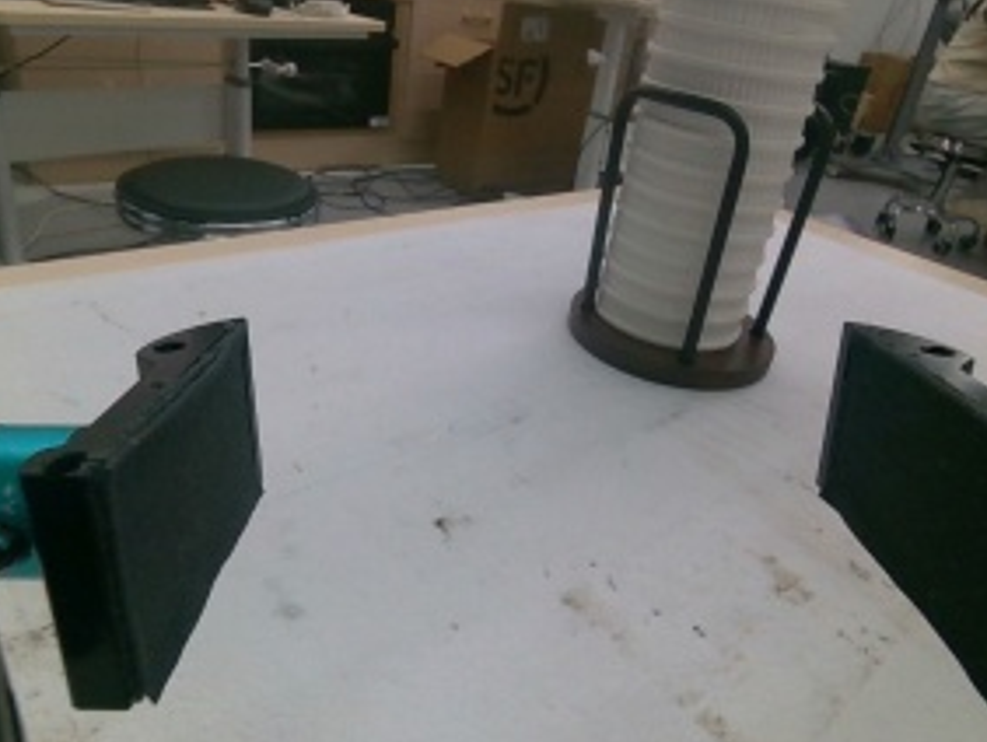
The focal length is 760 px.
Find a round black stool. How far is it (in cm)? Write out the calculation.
Pixel: (190, 194)
Endpoints: (117, 194), (316, 194)
Apparent size = 316 - 117 = 199 px
True size ≈ 29.9 cm
Depth = focal length × true size / apparent size = 760 × 29.9 / 199 = 114.2 cm
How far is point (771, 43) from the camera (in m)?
0.31
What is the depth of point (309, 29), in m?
1.51
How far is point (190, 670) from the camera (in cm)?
19.5
